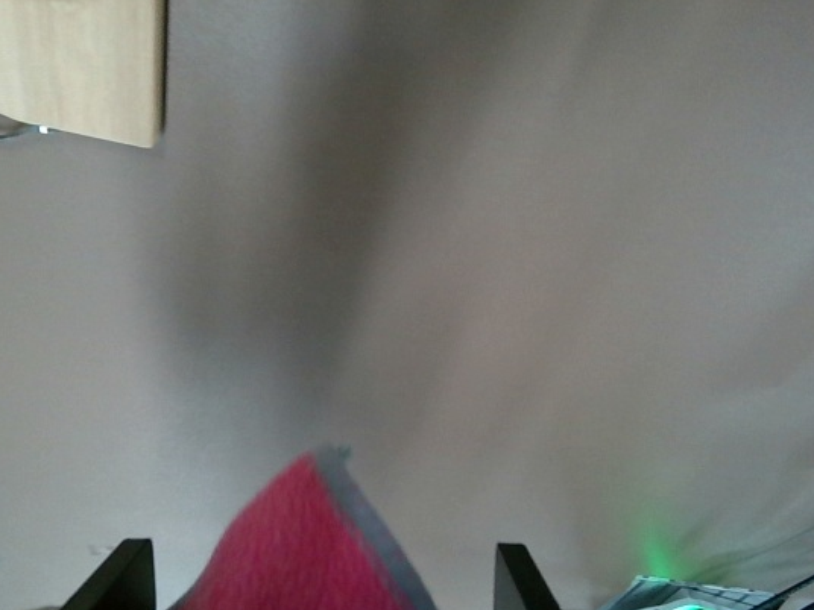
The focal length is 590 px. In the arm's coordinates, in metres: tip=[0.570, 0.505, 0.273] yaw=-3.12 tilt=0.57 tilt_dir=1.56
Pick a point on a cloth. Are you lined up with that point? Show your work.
Cloth: pixel (310, 597)
Going straight down, the gripper lands at: (353, 166)
Offset right in the picture ≈ -0.002 m
Offset up in the picture ≈ 0.016 m (measured parallel to the ground, though from here the point appears below the landing spot)
Picture right, in the arm's axes = (cos(yaw), sin(yaw)) = (cos(-3.12), sin(-3.12)) = (-1.000, -0.022)
Picture up, in the arm's axes = (-sin(yaw), cos(yaw)) = (0.022, -1.000)
Move = offset right * picture right + offset up * picture up = -0.002 * (-1.000, -0.022) + 0.016 * (0.022, -1.000) = (0.002, -0.016) m
Goal = tip + move = (0.570, 0.505) + (0.002, -0.016) = (0.572, 0.489) m
Distance to move = sqrt(0.002^2 + (-0.016)^2) = 0.016 m
Lined up (within 0.02 m)? 0.016 < 0.02, so yes
